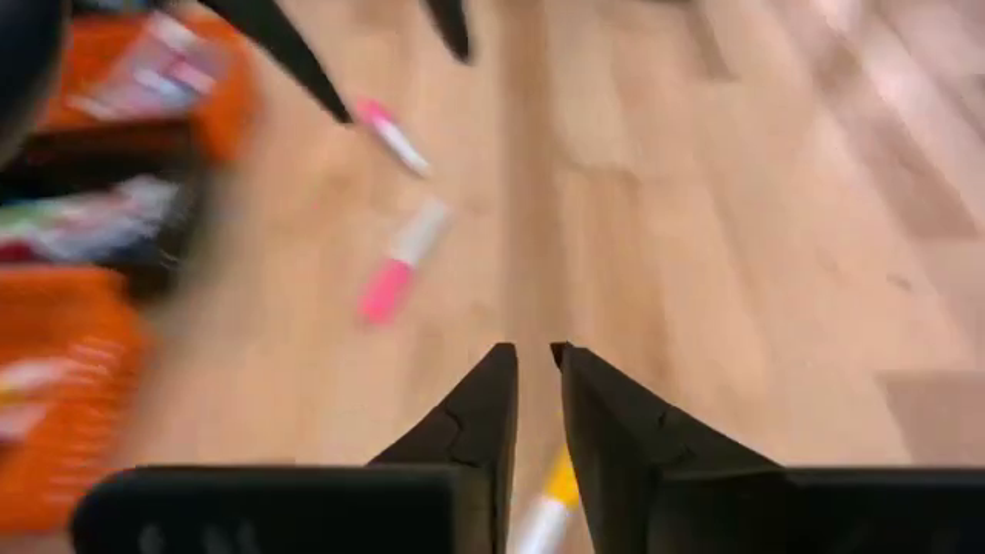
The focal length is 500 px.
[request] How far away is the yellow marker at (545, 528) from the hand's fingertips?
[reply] I'd put it at 12.7 cm.
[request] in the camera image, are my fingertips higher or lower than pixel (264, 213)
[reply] The fingertips are lower in the camera image.
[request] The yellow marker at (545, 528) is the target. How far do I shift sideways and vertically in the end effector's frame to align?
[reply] Shift 1.0 cm to the right and 11.1 cm down.
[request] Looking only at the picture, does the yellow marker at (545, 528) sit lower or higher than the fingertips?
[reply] The yellow marker at (545, 528) is lower in the picture.
